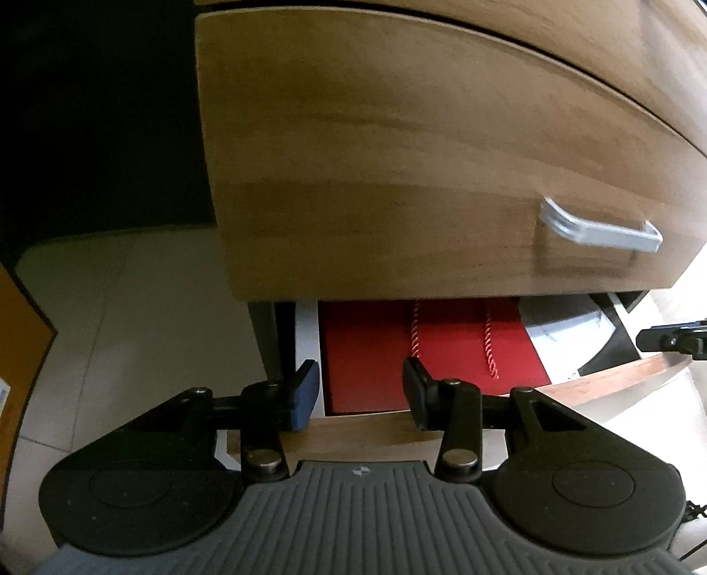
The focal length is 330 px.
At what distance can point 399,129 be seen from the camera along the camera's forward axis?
0.402ft

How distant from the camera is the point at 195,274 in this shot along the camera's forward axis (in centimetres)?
56.9

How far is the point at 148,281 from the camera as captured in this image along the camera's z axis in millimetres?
548

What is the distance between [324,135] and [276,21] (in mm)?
52

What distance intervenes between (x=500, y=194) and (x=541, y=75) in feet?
0.211

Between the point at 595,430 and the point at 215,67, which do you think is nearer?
the point at 595,430

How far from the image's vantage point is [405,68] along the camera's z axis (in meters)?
0.104

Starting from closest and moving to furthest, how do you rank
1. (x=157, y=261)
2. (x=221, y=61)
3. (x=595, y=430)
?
1. (x=595, y=430)
2. (x=221, y=61)
3. (x=157, y=261)

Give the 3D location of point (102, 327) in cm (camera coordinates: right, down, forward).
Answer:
(-45.9, 5.9, 47.4)

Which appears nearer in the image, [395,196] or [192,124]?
[395,196]

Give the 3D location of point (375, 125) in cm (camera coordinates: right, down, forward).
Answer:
(0.8, -6.7, 12.0)

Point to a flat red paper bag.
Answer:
[398,350]

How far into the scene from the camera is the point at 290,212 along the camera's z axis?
0.474ft

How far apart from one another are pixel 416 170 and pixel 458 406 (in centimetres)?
9.9

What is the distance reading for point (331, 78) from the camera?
10.5cm

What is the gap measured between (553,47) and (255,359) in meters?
0.494

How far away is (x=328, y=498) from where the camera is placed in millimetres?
53

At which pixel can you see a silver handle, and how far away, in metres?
(601, 228), 0.144 metres

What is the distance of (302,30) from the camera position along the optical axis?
0.295ft
